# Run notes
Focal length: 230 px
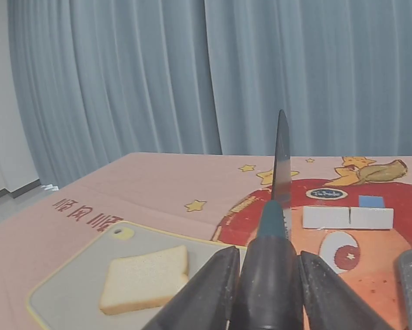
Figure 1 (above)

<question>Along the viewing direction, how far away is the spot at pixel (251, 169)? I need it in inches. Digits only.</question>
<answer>19.2</answer>
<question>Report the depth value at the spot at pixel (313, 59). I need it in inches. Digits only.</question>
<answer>31.0</answer>
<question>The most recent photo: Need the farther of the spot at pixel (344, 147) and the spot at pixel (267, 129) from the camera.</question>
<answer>spot at pixel (267, 129)</answer>
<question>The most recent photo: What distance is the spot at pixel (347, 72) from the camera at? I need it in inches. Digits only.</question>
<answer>28.9</answer>
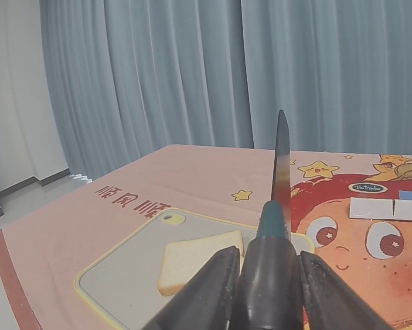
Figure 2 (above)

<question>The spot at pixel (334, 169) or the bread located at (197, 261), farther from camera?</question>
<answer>spot at pixel (334, 169)</answer>
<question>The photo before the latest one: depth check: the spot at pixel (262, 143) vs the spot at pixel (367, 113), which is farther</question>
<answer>spot at pixel (262, 143)</answer>
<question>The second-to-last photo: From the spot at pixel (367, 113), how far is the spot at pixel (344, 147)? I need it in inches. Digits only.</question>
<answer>7.2</answer>
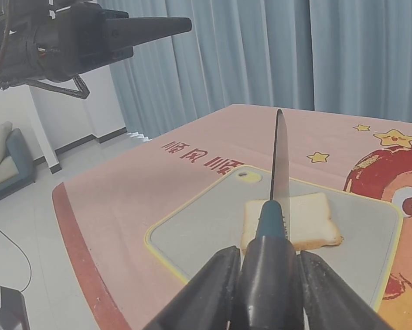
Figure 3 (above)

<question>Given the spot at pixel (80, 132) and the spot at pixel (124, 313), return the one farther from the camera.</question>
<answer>spot at pixel (80, 132)</answer>
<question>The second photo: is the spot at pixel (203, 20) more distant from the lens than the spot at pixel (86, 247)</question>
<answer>yes</answer>
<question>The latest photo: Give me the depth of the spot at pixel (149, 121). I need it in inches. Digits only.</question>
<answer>107.1</answer>
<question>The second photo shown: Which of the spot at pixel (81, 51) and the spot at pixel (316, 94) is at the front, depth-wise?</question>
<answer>spot at pixel (316, 94)</answer>
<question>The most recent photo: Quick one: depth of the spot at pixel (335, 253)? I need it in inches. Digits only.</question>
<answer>7.4</answer>
